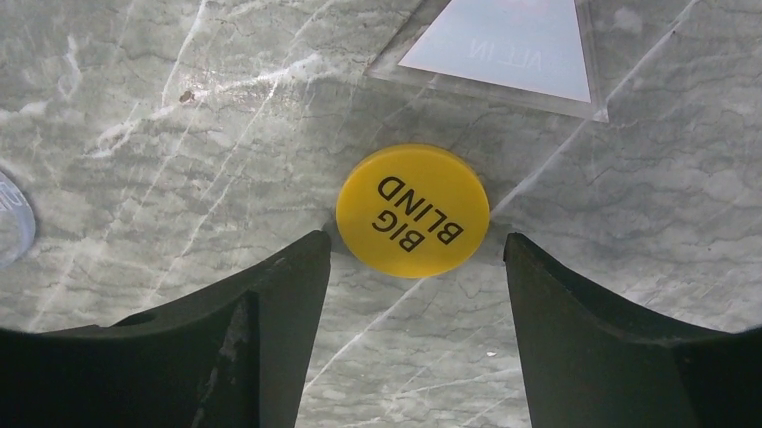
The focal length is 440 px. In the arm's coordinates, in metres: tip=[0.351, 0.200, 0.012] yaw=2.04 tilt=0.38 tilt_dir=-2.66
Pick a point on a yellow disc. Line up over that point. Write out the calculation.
Yellow disc: at (413, 203)
Going straight down, the gripper lands at: (415, 240)
Offset right in the picture ~ 0.000 m
Offset up in the picture ~ 0.016 m
Picture right, in the arm's axes = (cos(yaw), sin(yaw)) = (cos(2.04), sin(2.04)) = (-0.452, 0.892)
Picture up, in the arm's axes = (-sin(yaw), cos(yaw)) = (-0.892, -0.452)
Move = offset right * picture right + offset up * picture up = 0.000 * (-0.452, 0.892) + 0.016 * (-0.892, -0.452) = (-0.014, -0.007) m
New position = tip + move = (0.351, 0.200) + (-0.014, -0.007) = (0.337, 0.193) m
Distance to move = sqrt((-0.014)**2 + (-0.007)**2) = 0.016 m
Already lined up (within 0.02 m)? 0.016 < 0.02, so yes
